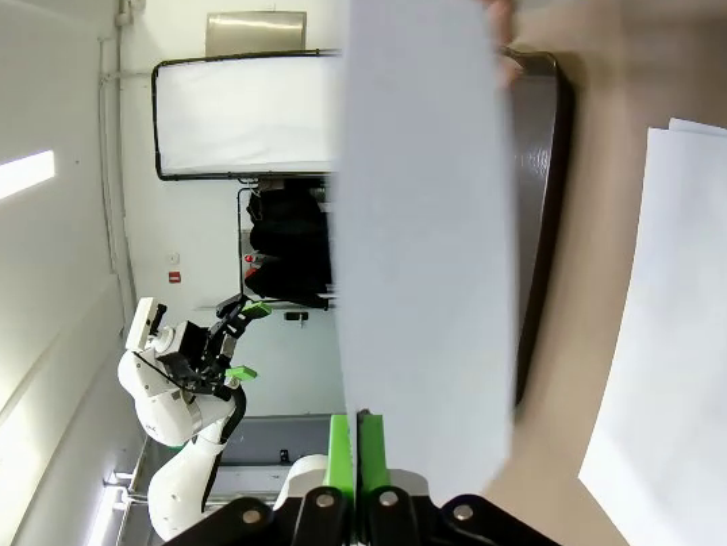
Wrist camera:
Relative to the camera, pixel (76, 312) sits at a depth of 302.8cm.
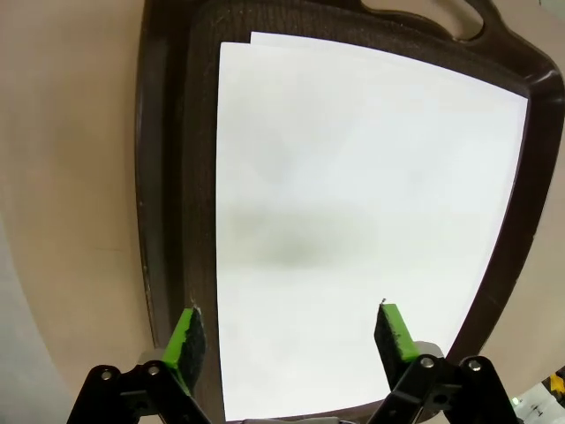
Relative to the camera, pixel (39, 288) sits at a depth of 17.6cm.
